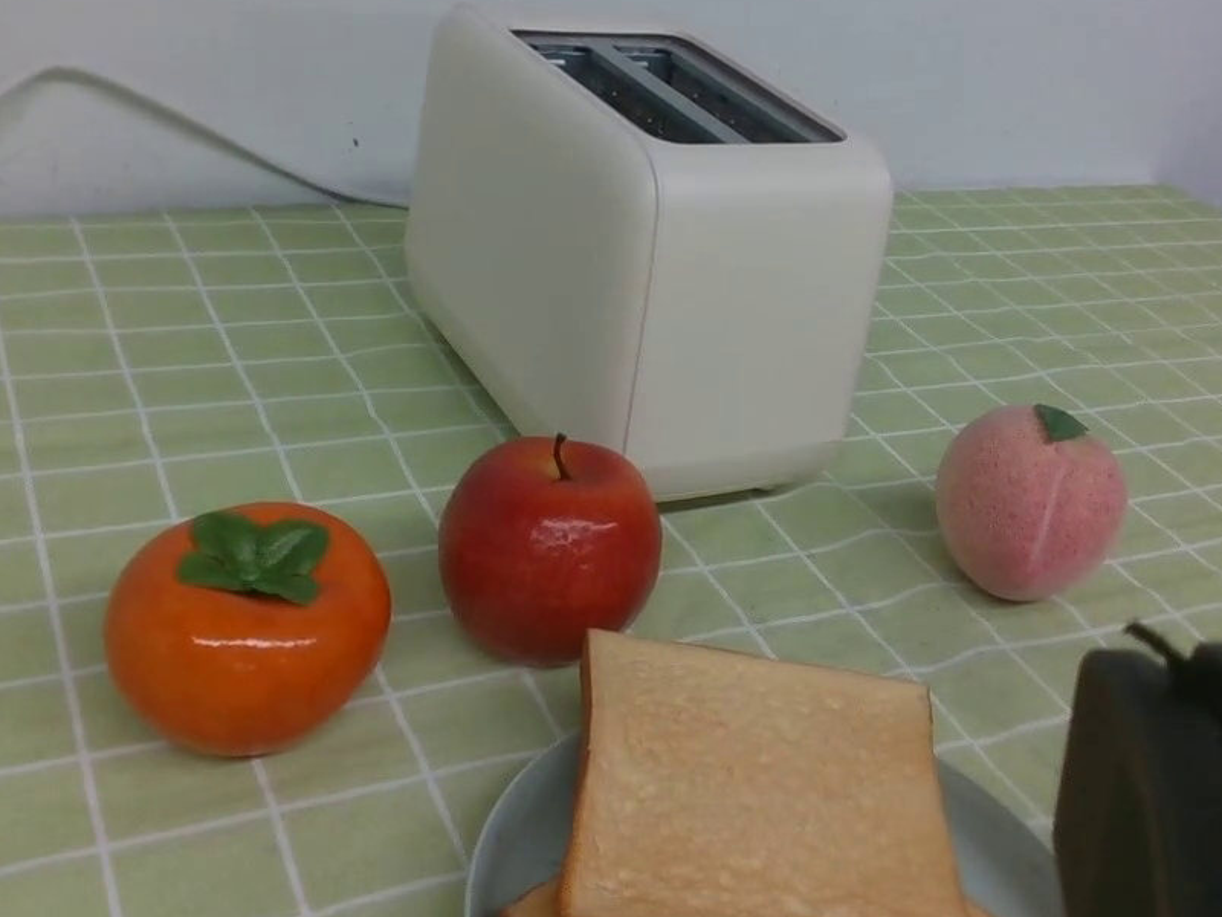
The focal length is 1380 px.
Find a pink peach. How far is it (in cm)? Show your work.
Pixel: (1031, 500)
Opposite edges: (975, 419), (1081, 578)
Span in pixels = √((1081 - 975)² + (578 - 419)²) = 191 px
Physical span ≈ 7.5 cm
Distance = focal length · physical span / span in pixels = 1380 · 7.5 / 191 = 54.2 cm
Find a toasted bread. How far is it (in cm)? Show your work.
Pixel: (761, 818)
Opposite edges: (581, 780), (938, 780)
Span in pixels = 938 - 581 = 357 px
Physical span ≈ 11.0 cm
Distance = focal length · physical span / span in pixels = 1380 · 11.0 / 357 = 42.5 cm
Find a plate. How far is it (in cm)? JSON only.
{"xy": [1005, 859], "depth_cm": 43.4}
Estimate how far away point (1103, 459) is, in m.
0.554
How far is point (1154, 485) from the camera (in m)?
0.690
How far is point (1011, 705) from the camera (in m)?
0.514
